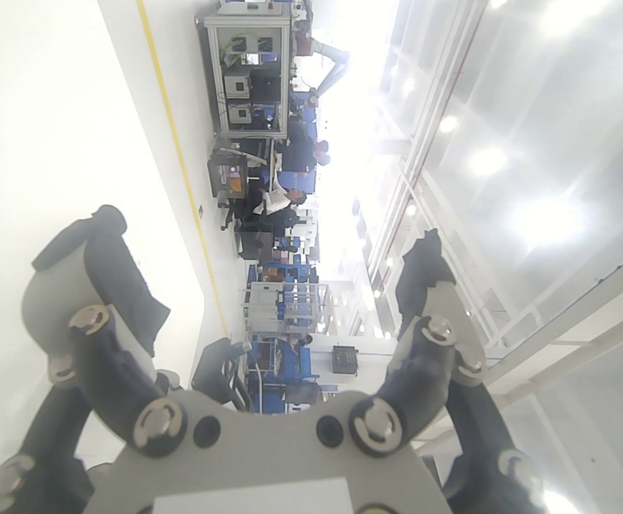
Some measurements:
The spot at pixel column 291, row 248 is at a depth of 5.87 m.
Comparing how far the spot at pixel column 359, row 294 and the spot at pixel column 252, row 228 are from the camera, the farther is the spot at pixel column 359, row 294.
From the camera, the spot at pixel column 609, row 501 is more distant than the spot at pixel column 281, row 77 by 1.37 m.
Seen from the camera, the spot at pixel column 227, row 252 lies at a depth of 4.33 m.
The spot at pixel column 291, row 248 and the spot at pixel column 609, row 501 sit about 5.35 m from each other.
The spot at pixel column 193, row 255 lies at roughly 2.77 m from the camera.
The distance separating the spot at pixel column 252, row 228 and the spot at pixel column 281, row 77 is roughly 2.35 m.
